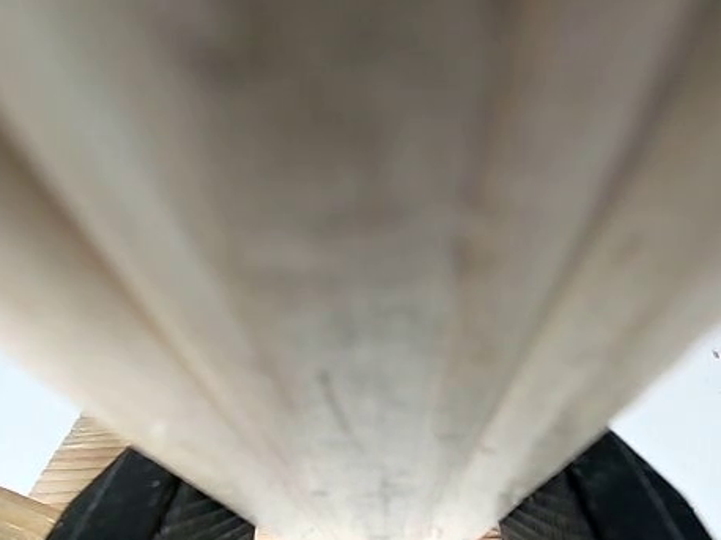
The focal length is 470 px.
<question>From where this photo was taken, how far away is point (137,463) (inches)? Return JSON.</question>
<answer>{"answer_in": 2.4}</answer>
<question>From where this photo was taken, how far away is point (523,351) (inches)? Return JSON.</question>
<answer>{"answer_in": 1.9}</answer>
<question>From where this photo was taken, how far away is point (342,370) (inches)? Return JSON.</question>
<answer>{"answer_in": 2.0}</answer>
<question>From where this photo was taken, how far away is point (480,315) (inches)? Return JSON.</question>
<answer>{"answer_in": 1.8}</answer>
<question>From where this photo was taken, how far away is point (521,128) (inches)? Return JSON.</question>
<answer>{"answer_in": 1.5}</answer>
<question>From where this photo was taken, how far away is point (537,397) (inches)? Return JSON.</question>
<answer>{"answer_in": 2.1}</answer>
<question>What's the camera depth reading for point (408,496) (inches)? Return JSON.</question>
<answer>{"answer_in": 2.6}</answer>
